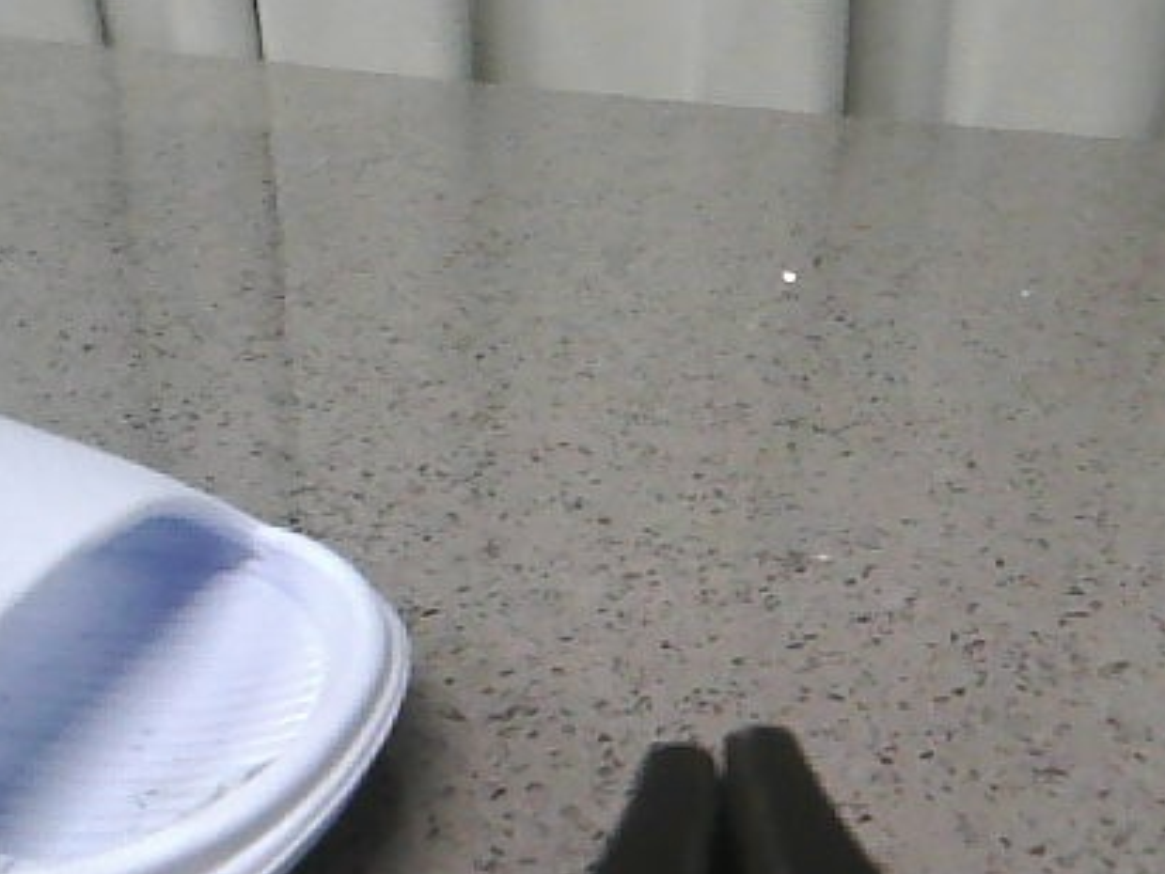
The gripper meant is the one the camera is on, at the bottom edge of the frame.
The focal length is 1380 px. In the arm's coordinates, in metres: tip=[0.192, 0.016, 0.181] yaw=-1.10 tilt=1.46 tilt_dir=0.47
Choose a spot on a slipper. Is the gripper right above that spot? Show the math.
Slipper: at (66, 734)
Spot straight below the gripper: below the picture
Offset right in the picture: about -0.092 m
Offset up in the picture: about 0.069 m
Picture right, in the arm's axes = (cos(yaw), sin(yaw)) = (cos(-1.10), sin(-1.10)) = (0.454, -0.891)
Picture up, in the arm's axes = (-sin(yaw), cos(yaw)) = (0.891, 0.454)
Move = offset right * picture right + offset up * picture up = -0.092 * (0.454, -0.891) + 0.069 * (0.891, 0.454) = (0.020, 0.113) m
Goal = tip + move = (0.192, 0.016) + (0.020, 0.113) = (0.212, 0.129) m
Distance to move = sqrt(0.020^2 + 0.113^2) = 0.115 m
Lined up (within 0.02 m)? 0.115 >= 0.02, so no
